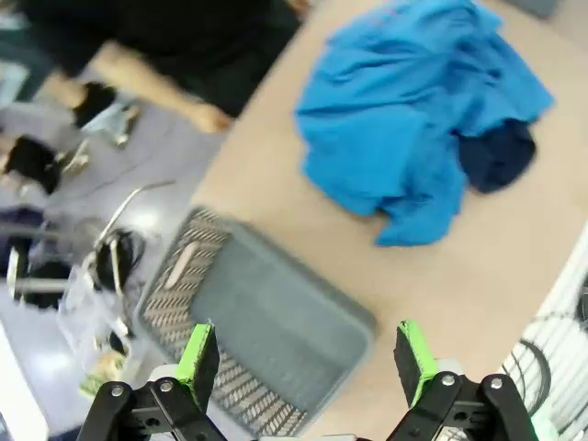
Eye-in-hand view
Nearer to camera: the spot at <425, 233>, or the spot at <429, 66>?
spot at <429, 66>
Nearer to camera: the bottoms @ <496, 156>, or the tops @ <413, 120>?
tops
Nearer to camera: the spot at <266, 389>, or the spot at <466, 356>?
spot at <466, 356>
